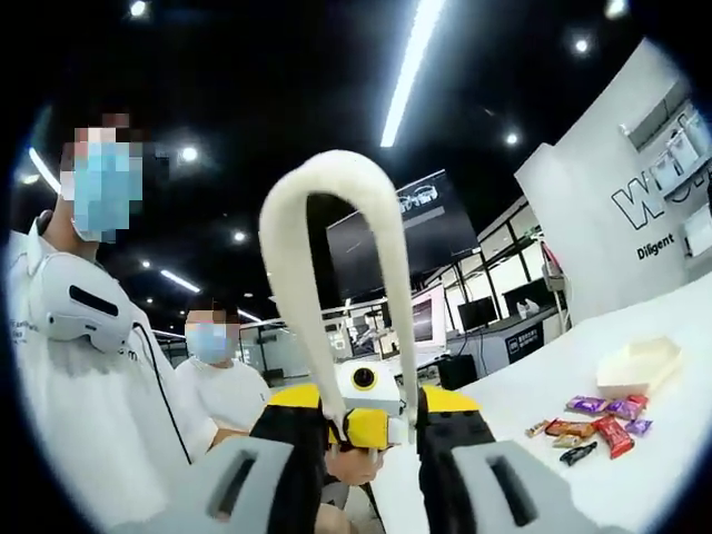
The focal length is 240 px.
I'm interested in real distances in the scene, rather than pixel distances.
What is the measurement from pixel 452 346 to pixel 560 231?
2046 mm

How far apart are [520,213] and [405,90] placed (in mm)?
3226

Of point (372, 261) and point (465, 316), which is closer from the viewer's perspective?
point (372, 261)

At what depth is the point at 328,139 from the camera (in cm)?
202.8

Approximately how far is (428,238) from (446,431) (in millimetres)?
796

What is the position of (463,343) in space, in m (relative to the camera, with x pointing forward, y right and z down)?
(2.602, 1.130, 0.758)

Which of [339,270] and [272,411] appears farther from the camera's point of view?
[339,270]

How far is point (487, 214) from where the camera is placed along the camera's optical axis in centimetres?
389.5

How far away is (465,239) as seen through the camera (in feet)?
2.46

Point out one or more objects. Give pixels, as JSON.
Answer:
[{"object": "white headset", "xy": [72, 309]}, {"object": "white shirt", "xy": [78, 423]}, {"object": "white table", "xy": [668, 467]}, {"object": "cream container", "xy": [640, 365]}]

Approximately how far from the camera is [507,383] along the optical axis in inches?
21.12

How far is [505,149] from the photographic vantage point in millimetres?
2363

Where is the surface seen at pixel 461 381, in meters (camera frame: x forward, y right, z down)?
(2.392, 1.059, 1.166)

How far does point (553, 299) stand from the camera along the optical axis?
2263 mm

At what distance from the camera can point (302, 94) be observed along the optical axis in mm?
1461

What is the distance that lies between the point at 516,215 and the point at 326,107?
3582 mm

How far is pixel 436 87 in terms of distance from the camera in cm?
156.7

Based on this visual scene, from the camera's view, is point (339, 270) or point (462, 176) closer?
point (339, 270)
